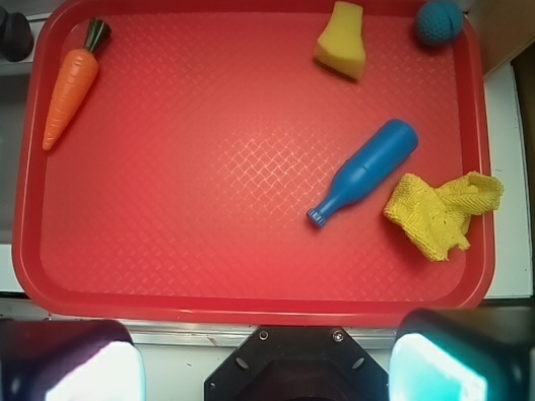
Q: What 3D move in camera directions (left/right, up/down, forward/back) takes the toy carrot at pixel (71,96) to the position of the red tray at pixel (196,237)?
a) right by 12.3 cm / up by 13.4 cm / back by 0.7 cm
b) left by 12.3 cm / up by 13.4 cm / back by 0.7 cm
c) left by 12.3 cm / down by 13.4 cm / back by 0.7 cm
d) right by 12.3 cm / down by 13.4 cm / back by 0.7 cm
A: d)
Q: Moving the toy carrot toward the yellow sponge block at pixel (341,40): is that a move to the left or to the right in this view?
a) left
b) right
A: b)
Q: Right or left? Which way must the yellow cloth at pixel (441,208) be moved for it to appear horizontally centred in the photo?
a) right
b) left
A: b)
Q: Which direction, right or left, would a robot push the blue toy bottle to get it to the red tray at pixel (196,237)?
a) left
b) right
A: a)
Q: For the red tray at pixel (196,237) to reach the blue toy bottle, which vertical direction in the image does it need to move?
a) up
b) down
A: a)
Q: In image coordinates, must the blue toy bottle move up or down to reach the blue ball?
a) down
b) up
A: b)
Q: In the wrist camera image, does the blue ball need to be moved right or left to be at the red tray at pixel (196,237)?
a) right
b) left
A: b)
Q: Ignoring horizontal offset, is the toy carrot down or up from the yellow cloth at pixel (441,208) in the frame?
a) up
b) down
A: a)
